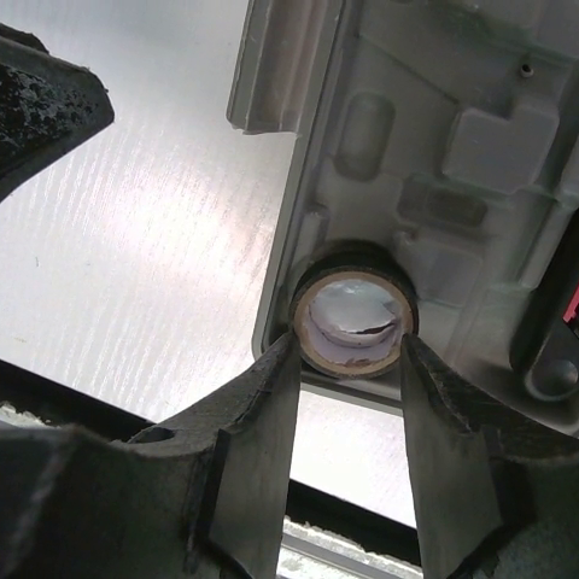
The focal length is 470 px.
Say whether the grey moulded tray at pixel (x=456, y=126) is left of the gripper.
a) No b) Yes
a
Along the gripper's forward direction, how far do the fingertips have left to the grey moulded tray at pixel (x=456, y=126)?
a) 37 millimeters b) 23 millimeters
a
